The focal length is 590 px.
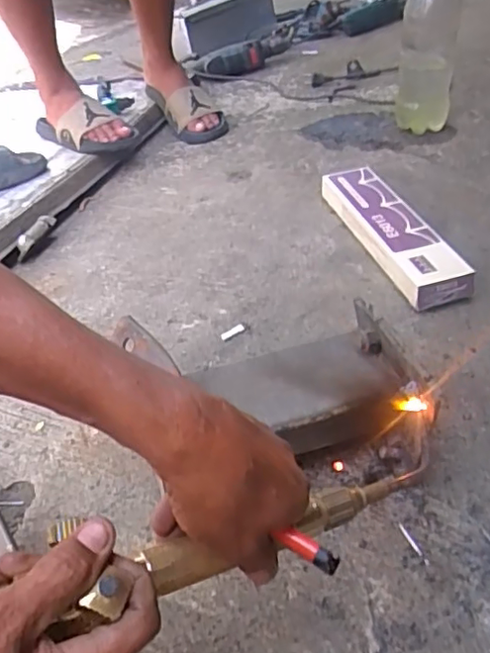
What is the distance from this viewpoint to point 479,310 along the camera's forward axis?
2.445ft

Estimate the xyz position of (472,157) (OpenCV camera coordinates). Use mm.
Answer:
(398, -296, 1026)

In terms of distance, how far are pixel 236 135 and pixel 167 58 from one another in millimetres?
233

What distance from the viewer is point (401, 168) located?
1.019 metres

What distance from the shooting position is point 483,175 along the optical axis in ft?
3.247

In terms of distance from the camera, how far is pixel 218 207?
1.016 m

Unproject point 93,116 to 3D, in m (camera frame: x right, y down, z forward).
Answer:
(-0.298, -0.415, 1.155)

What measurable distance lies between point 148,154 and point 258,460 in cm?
105.0

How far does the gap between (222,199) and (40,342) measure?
803 millimetres

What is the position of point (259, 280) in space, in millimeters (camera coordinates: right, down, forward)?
(21, -64, 821)

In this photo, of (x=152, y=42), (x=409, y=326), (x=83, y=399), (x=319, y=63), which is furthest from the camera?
(x=319, y=63)

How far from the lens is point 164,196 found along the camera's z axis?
3.554ft

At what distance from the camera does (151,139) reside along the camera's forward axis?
1.283 metres

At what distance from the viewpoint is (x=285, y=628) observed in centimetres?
49.2

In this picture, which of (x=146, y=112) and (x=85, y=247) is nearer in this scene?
(x=85, y=247)

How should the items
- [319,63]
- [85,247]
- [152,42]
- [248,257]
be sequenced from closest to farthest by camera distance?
[248,257]
[85,247]
[152,42]
[319,63]

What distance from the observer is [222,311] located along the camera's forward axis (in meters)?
0.787

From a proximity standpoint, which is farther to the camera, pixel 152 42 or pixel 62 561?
pixel 152 42

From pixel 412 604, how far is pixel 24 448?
419 millimetres

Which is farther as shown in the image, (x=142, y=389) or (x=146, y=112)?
(x=146, y=112)

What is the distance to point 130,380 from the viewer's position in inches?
10.99

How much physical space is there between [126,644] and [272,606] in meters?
0.237

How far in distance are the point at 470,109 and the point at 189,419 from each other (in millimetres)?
1076
